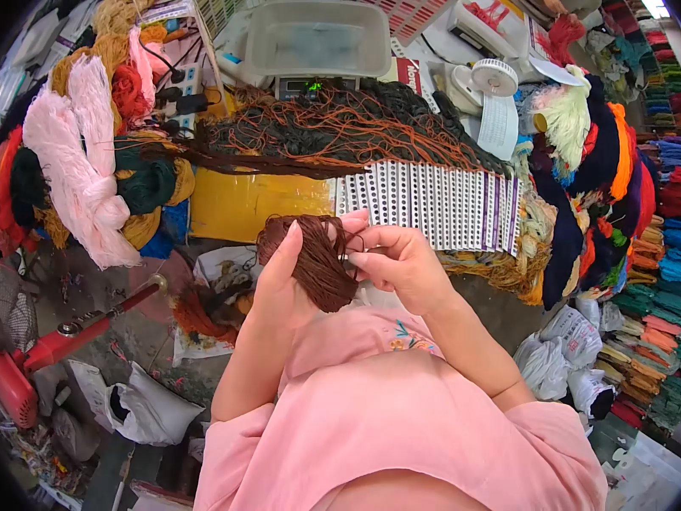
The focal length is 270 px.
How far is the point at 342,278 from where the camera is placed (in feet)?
0.810

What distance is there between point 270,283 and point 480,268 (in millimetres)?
655

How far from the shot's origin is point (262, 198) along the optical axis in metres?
0.560

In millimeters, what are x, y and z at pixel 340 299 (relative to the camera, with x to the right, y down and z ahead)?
(0, 43, 255)

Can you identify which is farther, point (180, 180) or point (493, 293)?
point (493, 293)

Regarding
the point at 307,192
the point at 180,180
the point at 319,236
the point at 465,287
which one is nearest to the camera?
the point at 319,236

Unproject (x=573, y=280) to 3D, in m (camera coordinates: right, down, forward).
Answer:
(0.861, 0.093, 0.692)

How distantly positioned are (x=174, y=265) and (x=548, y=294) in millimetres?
1519

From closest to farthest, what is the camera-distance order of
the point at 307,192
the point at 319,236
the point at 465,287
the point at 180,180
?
1. the point at 319,236
2. the point at 180,180
3. the point at 307,192
4. the point at 465,287

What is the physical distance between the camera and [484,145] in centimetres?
61.1

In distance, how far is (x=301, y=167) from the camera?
548 mm

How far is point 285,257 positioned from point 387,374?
0.550 feet

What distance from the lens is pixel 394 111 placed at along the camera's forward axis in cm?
51.7

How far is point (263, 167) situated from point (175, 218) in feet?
0.757

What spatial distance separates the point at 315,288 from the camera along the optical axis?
0.763 ft

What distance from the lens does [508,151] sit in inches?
23.51

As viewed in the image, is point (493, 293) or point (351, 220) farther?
point (493, 293)

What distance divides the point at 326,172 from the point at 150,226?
1.287ft

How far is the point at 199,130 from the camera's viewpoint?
0.475 m

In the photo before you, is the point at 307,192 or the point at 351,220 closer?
the point at 351,220

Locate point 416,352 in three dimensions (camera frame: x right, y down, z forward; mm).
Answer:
(92, 118, 298)

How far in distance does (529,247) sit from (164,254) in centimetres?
95.9

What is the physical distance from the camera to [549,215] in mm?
653
